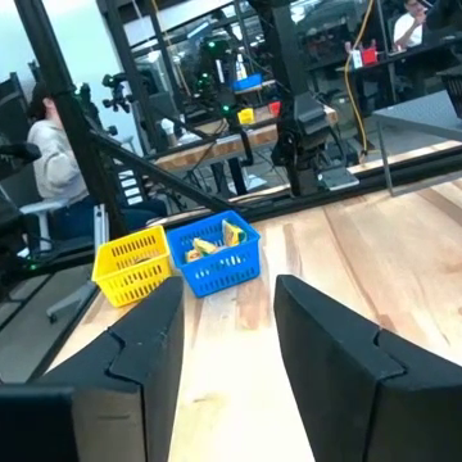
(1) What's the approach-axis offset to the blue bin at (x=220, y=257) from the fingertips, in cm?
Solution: 39
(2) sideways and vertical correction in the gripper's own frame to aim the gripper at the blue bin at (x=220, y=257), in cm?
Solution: right by 2 / down by 16
